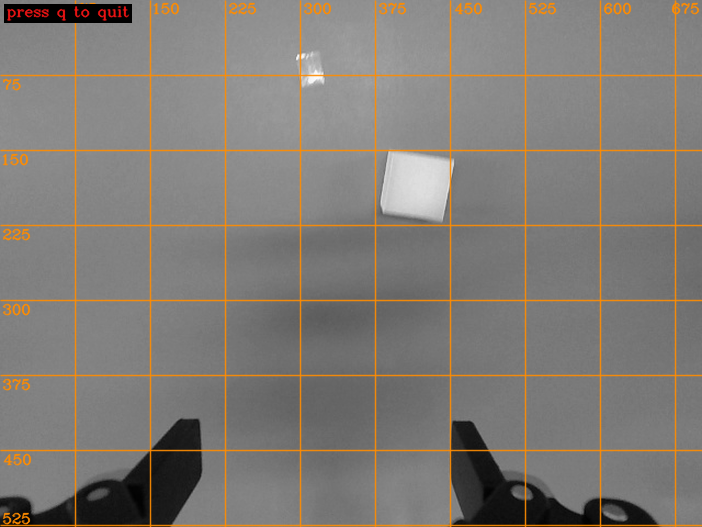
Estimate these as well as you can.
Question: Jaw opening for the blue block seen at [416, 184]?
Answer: I'd put it at 69 millimetres.

